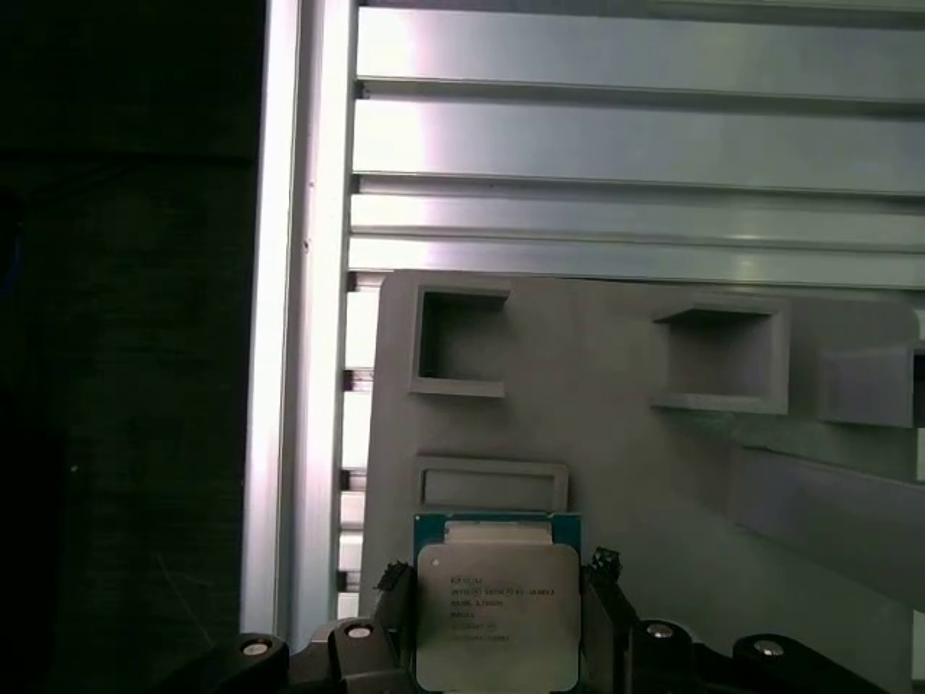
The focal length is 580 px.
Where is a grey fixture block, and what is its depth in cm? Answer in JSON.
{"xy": [727, 340], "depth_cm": 21.9}
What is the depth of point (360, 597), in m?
0.222
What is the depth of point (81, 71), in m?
1.070
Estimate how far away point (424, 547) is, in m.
0.152
